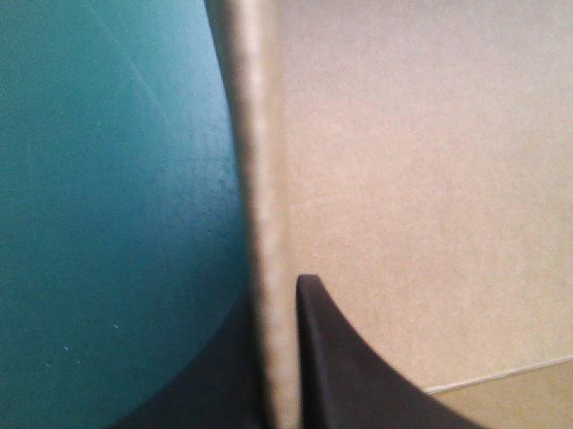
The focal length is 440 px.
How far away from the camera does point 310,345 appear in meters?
0.084

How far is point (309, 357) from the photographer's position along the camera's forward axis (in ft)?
0.275

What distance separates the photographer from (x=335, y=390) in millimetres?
68

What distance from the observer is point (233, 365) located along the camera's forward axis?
0.248ft

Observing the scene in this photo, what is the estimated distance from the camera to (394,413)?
0.200 feet

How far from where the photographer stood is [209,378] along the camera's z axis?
7.1 cm

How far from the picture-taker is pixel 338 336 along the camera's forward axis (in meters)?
0.085

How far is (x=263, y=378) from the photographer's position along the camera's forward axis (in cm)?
7.6
